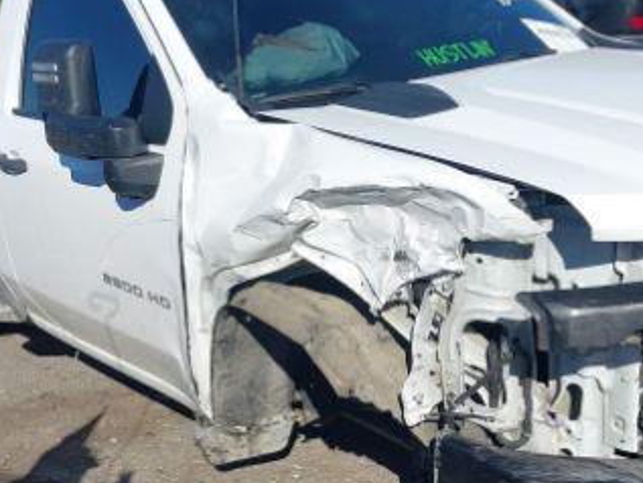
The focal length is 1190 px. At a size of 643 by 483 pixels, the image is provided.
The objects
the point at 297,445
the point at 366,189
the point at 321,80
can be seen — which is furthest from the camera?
the point at 297,445

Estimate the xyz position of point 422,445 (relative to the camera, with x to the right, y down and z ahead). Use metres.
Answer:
(0.29, 0.58, 3.36)

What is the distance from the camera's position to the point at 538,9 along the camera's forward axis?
4.87 m

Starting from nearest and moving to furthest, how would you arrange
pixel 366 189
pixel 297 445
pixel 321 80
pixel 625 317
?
pixel 625 317
pixel 366 189
pixel 321 80
pixel 297 445

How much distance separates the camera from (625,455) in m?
2.92

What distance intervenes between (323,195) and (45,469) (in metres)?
2.29

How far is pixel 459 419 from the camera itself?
10.3 feet

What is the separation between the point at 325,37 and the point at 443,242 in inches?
55.1

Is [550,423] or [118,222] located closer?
[550,423]

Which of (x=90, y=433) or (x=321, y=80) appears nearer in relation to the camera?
(x=321, y=80)

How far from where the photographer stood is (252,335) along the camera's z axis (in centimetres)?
397

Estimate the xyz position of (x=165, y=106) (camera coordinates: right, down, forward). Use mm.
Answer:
(-512, -441, 4008)

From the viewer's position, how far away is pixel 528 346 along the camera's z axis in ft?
9.62

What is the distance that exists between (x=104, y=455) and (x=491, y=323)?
254cm

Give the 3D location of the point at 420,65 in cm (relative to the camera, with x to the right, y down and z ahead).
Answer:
(35, -61, 417)

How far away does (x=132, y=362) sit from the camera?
15.0 ft

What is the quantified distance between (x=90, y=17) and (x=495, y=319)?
7.65ft

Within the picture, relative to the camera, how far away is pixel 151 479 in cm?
470

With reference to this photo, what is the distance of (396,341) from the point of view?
3.36 metres

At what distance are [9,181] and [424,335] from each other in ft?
7.80

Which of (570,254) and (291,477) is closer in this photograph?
(570,254)

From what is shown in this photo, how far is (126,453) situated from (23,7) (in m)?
1.89

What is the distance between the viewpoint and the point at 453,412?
312 centimetres
